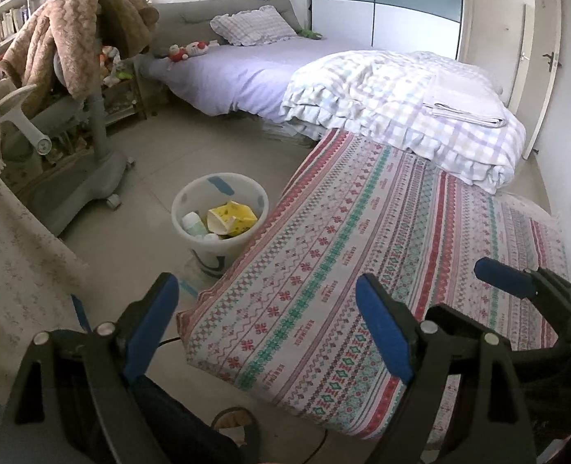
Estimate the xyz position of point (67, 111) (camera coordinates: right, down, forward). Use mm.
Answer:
(-753, -402, 542)

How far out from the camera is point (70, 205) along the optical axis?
2.388ft

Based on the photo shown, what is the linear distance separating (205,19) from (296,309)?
202.3 cm

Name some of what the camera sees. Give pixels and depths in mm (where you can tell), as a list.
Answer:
- patterned mattress (379, 272)
- yellow carton (232, 219): 413 mm
- pale bottle (194, 224): 446 mm

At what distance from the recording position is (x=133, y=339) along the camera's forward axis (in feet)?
0.205

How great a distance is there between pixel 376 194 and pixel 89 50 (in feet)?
3.032

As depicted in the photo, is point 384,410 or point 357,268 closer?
point 384,410

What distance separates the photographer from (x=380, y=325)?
77 mm

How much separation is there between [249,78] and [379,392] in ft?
3.368

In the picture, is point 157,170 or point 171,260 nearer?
point 171,260

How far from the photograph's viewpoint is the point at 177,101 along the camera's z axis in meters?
1.644

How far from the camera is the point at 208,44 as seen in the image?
52.20 inches

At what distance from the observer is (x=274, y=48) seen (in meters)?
1.303

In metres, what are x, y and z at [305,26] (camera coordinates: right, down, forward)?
(0.291, -2.453, 2.272)

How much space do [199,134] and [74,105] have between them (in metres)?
0.761

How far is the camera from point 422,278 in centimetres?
33.8

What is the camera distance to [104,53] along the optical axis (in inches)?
40.83

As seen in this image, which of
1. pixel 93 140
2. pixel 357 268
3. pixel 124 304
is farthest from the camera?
pixel 93 140
